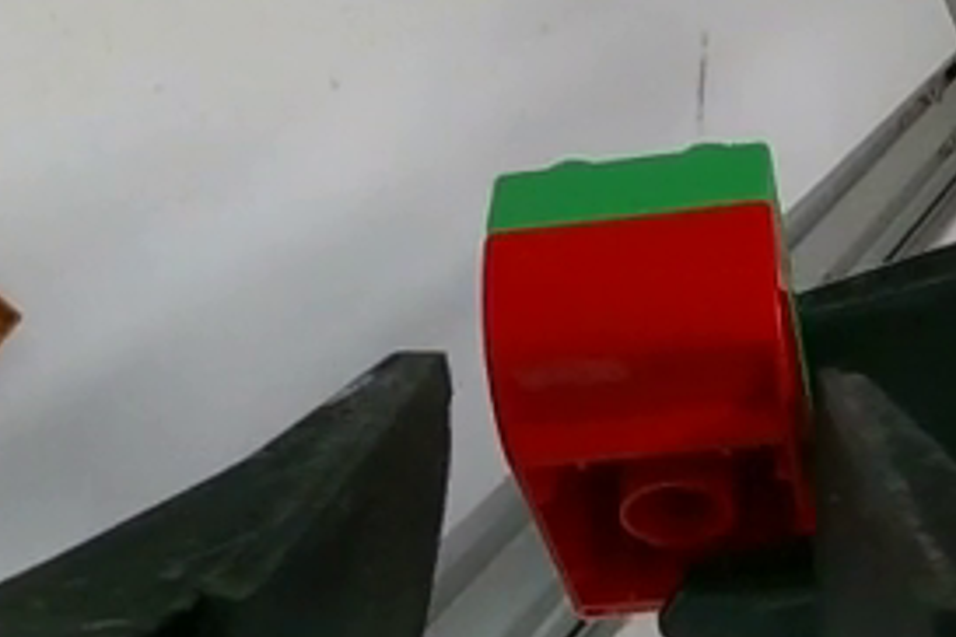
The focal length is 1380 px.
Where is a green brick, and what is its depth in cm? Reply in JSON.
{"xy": [702, 176], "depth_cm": 15.3}
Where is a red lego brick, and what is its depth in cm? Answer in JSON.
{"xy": [649, 393], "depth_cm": 14.6}
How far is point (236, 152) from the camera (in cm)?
39.4
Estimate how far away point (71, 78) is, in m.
0.360
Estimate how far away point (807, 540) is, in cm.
16.1
